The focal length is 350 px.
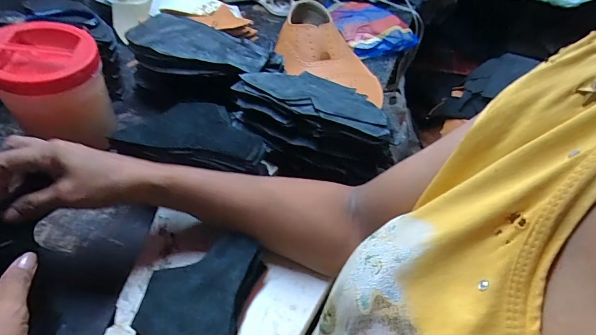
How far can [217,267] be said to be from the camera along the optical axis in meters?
0.319

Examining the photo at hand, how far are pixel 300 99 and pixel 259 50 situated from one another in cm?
13.8

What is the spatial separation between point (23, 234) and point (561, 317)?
1.459ft

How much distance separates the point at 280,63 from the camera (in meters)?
0.538

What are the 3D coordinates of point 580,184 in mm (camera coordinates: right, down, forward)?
(130, 8, 159)

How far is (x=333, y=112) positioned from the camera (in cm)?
41.3

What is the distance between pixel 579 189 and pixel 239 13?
2.893 feet

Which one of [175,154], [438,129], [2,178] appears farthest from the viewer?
[438,129]

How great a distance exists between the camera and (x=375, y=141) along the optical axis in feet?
1.296

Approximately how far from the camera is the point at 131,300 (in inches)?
12.71

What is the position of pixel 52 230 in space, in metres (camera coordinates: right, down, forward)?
(-0.285, 0.073, 0.400)

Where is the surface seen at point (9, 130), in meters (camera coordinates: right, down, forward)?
(-0.427, -0.054, 0.510)

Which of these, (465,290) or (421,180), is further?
(421,180)

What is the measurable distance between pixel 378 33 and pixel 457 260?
2.306 feet

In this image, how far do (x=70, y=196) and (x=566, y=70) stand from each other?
1.191 feet

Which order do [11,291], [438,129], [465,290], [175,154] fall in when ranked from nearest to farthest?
[465,290] < [11,291] < [175,154] < [438,129]

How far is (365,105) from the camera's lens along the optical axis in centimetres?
43.4

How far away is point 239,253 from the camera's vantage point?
331mm

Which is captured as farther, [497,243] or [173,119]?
[173,119]

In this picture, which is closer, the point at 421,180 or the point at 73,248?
the point at 421,180

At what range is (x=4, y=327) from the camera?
0.758 ft

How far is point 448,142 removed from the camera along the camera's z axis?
27.3 centimetres

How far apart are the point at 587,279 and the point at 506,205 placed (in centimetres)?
4.5
